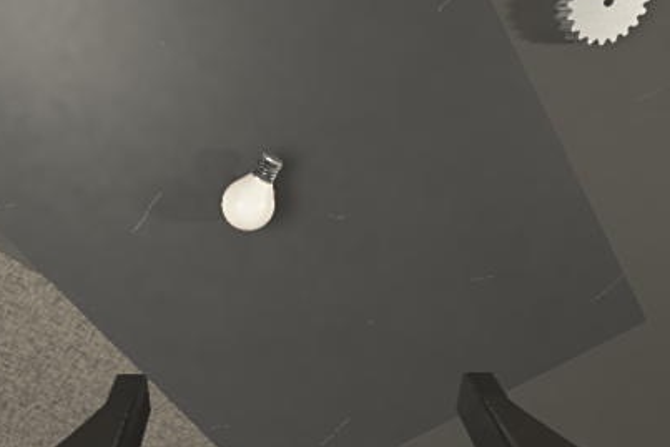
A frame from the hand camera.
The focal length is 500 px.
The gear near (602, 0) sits 34.1 centimetres from the gripper's fingertips.
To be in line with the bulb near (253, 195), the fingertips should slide 1.6 centimetres left.
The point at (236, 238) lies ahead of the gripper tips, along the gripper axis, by 27.4 centimetres.
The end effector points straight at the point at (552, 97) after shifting 19.6 centimetres right and 2.7 centimetres up.
